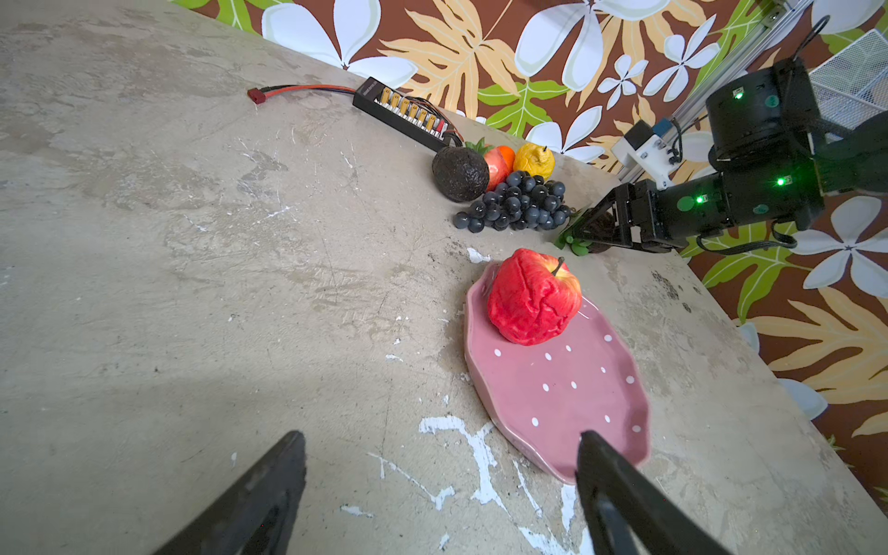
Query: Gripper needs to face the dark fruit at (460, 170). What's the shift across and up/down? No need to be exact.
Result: Right by 2 centimeters; up by 3 centimeters
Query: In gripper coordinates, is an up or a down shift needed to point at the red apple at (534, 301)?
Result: Down
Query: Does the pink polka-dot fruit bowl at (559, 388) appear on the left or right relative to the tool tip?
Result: Right
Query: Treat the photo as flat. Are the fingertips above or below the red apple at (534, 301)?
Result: Below
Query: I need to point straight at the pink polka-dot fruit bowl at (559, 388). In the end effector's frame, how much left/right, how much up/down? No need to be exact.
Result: Right by 10 centimeters; down by 12 centimeters
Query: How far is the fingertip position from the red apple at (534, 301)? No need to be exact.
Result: 16 centimeters
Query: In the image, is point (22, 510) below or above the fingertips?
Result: Below
